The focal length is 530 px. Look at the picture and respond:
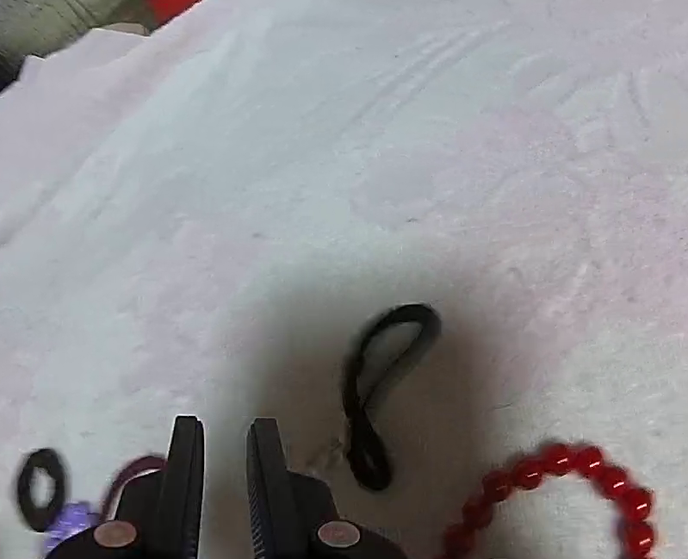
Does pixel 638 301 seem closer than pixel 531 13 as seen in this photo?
Yes

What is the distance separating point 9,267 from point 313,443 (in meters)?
0.38

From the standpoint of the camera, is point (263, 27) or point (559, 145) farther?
point (263, 27)

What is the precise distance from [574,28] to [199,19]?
37.0cm

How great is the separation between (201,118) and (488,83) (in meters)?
0.21

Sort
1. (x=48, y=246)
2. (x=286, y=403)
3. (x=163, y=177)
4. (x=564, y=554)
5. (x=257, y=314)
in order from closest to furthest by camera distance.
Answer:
1. (x=564, y=554)
2. (x=286, y=403)
3. (x=257, y=314)
4. (x=163, y=177)
5. (x=48, y=246)

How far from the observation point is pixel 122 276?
29.6cm

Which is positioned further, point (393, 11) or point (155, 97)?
point (155, 97)

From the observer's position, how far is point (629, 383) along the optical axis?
141mm

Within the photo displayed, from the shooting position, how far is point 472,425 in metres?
0.16

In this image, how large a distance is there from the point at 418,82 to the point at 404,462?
0.604 feet

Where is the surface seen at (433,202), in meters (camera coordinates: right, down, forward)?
(0.037, -0.031, 0.212)

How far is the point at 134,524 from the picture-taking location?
0.246ft

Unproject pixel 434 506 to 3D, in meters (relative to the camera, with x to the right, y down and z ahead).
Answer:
(0.030, 0.067, 0.150)

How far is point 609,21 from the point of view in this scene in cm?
21.9

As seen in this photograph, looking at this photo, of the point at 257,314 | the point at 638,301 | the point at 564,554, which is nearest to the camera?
the point at 564,554

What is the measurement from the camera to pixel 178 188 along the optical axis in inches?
12.46

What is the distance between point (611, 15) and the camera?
0.720 feet

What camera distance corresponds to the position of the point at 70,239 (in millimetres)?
364

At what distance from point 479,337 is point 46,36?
3.204ft

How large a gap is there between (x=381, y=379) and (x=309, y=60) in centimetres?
22.9

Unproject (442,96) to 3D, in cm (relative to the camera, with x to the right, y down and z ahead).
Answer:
(5.0, -8.7, 24.4)

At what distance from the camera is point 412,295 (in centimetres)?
19.4
